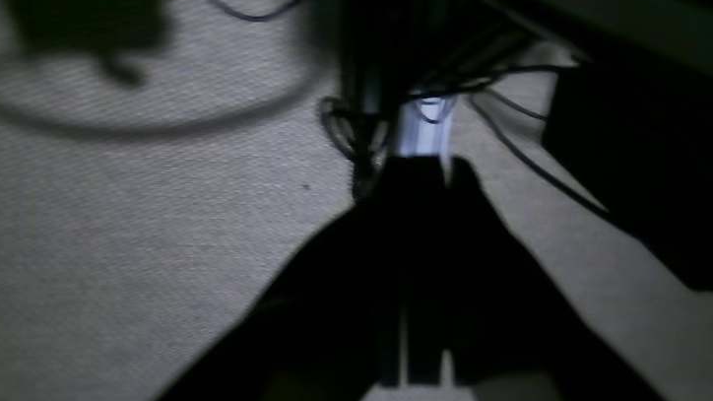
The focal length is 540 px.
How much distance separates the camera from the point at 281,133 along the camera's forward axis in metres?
0.614

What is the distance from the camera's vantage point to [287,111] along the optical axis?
0.601 m

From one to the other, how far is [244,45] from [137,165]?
0.581 feet

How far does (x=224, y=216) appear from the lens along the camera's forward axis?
65.5 centimetres

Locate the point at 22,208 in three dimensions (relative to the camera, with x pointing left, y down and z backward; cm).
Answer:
(35.6, 1.1, -62.5)

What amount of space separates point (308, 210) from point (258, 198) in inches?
2.36

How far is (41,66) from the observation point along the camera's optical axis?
0.558 meters

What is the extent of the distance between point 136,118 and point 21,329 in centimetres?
32.0

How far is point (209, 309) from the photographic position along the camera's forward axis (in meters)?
0.716

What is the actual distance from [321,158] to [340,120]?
0.050 metres

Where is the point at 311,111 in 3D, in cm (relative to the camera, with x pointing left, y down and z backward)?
(4.6, -9.6, -60.4)

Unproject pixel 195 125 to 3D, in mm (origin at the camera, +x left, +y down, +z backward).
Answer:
(167, -78, -599)

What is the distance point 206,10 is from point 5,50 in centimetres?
18.7

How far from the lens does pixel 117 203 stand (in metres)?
0.633

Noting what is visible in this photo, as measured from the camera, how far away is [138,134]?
0.598 meters

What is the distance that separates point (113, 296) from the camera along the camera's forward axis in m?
0.690

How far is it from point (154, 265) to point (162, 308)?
0.219 ft

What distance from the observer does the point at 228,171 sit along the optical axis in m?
0.629
